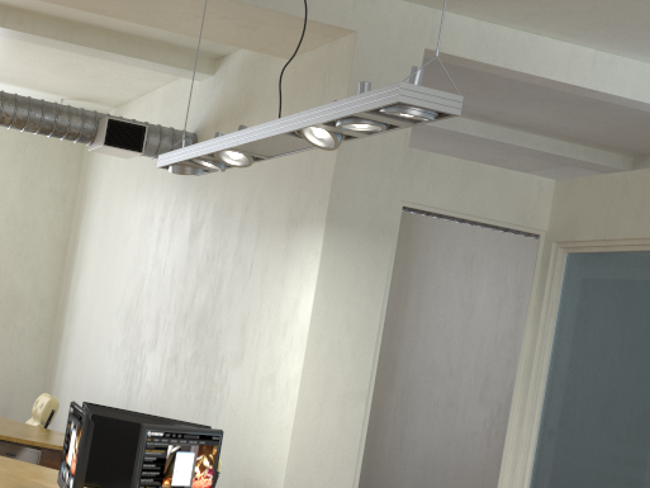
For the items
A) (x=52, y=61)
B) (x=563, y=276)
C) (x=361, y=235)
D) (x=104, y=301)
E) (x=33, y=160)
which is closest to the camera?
(x=361, y=235)

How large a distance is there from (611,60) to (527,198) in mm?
1262

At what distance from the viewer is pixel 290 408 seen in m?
8.16

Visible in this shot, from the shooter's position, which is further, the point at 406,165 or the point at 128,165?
the point at 128,165

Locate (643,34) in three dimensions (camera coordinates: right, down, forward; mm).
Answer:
(2139, -1456, 8881)

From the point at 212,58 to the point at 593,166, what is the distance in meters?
4.40

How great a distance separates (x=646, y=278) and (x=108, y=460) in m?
3.84

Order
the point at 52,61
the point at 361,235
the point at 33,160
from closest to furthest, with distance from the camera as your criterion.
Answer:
the point at 361,235
the point at 52,61
the point at 33,160

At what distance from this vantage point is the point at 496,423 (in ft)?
45.7

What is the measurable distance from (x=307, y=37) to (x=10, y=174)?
6585 millimetres

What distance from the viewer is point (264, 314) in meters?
8.83

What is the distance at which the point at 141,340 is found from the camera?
11176 millimetres

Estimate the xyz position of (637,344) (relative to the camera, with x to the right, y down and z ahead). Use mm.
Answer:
(1982, 674, 8206)

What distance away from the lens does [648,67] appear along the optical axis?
9.54 m

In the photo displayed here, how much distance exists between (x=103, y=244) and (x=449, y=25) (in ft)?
18.4

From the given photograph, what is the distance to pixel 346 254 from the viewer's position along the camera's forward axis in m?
8.33

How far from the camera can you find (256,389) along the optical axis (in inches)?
342

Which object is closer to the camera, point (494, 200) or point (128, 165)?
point (494, 200)

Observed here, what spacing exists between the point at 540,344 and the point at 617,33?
7.45 ft

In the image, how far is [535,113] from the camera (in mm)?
11513

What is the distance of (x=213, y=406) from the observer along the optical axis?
9.33 meters

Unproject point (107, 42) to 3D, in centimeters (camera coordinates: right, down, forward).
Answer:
(-196, -186, 1029)
